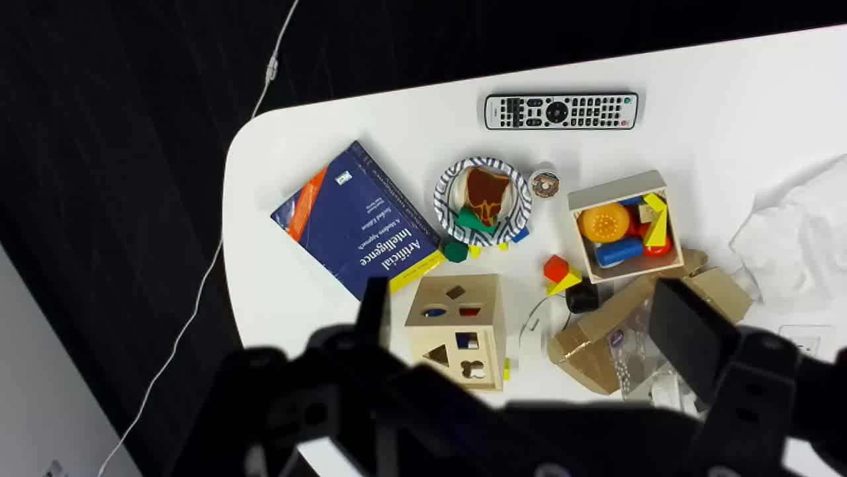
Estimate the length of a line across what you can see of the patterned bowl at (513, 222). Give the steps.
Real span: about 15.2 cm
Opposite edges: (433, 201), (531, 201)
Span in pixels = 531 - 433 = 98 px
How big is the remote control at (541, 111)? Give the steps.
Real span: about 20.8 cm
Opposite edges: (484, 111), (636, 111)
Span in pixels = 636 - 484 = 152 px
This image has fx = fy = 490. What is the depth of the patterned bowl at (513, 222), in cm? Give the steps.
Depth = focal length * real span / span in pixels = 490 * 15.2 / 98 = 76.0 cm
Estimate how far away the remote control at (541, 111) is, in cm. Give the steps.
Depth = focal length * real span / span in pixels = 490 * 20.8 / 152 = 67.1 cm
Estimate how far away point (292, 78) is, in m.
1.59
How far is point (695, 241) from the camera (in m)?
0.75
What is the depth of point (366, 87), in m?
1.55
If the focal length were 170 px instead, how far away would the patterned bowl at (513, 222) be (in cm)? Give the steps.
Depth = focal length * real span / span in pixels = 170 * 15.2 / 98 = 26.4 cm
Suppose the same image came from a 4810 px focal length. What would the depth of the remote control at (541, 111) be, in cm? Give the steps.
Depth = focal length * real span / span in pixels = 4810 * 20.8 / 152 = 658.2 cm
